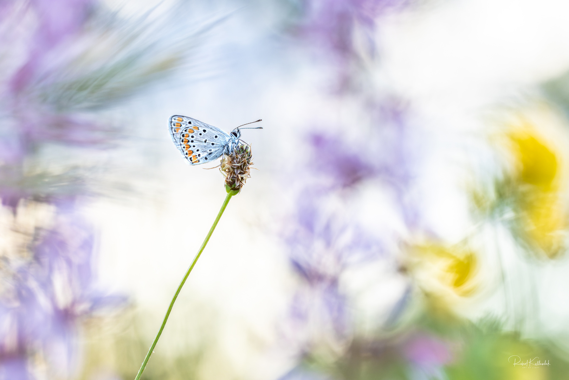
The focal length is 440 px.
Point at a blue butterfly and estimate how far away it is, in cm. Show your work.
Position in the image: (202, 139)
Edge pixels: (170, 135), (262, 128)
Size in pixels = sqrt((262 - 170)**2 + (135 - 128)**2) = 92 px
True size ~ 1.8 cm
Distance = focal length * true size / size in pixels = 440 * 1.8 / 92 = 8.6 cm
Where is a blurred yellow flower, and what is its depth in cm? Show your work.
Position in the image: (443, 271)
Edge pixels: (409, 254), (476, 288)
Size in pixels = sqrt((476 - 409)**2 + (288 - 254)**2) = 75 px
True size ~ 2.4 cm
Distance = focal length * true size / size in pixels = 440 * 2.4 / 75 = 14.1 cm
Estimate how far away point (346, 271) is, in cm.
13.8
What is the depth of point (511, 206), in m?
0.123
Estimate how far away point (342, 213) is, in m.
0.145
